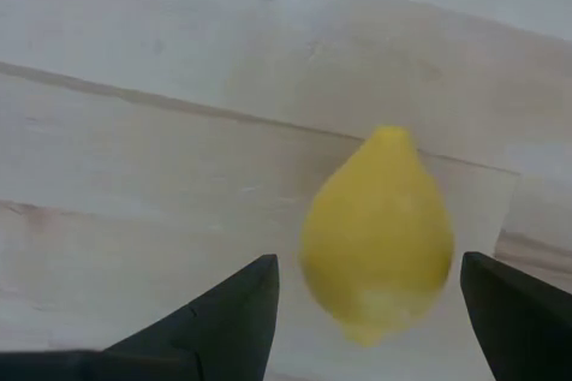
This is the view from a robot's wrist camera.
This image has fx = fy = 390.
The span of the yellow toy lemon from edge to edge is 4.1cm.
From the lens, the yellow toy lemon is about 9.6cm away.
